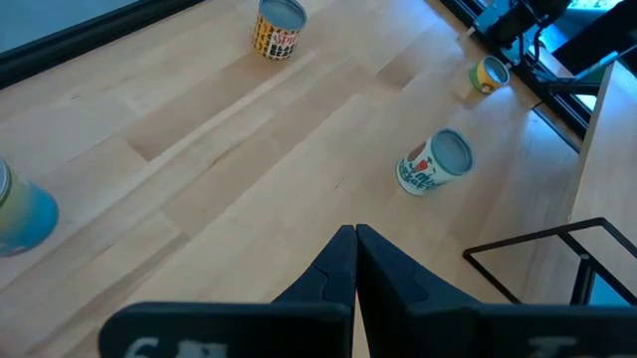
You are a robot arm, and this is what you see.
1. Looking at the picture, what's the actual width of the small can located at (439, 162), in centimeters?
5.9cm
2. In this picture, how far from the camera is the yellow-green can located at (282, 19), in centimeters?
41.7cm
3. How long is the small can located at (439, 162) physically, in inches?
4.0in
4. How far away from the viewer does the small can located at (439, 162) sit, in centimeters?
39.8cm
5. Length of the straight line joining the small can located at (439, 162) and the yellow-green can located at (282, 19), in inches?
10.7in
